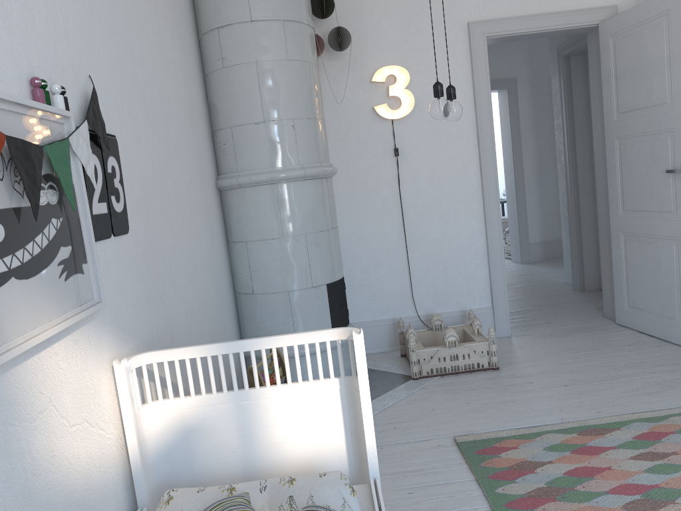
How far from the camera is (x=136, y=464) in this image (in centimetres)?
158

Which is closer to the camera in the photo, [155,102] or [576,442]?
[155,102]

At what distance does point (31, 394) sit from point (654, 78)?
3.64 metres

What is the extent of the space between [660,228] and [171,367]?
3023 mm

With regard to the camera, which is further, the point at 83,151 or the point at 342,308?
the point at 342,308

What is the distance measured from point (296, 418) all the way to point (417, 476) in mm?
944

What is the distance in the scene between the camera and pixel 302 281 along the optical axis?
347 centimetres

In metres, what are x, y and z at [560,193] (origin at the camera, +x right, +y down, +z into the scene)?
(2.09, -0.64, 5.60)

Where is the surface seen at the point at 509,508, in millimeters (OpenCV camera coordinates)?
(600, 883, 2099)

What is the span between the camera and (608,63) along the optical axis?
12.8 feet

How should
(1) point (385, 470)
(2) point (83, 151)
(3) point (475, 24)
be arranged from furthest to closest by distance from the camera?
(3) point (475, 24) > (1) point (385, 470) > (2) point (83, 151)

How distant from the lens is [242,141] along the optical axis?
11.1ft

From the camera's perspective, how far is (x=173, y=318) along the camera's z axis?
7.38 ft

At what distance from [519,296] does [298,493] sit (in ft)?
14.2

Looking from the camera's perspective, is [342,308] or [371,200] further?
[371,200]

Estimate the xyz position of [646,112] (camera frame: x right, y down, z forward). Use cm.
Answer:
(187, -90, 360)

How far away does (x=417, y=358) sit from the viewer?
3541 mm

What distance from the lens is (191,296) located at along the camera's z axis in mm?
2576

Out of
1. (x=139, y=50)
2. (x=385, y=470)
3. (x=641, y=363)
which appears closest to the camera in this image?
(x=139, y=50)

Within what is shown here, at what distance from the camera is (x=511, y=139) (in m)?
6.90

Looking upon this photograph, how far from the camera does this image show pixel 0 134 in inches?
42.6

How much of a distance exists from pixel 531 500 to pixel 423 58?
9.49ft

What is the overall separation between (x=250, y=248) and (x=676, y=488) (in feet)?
7.77
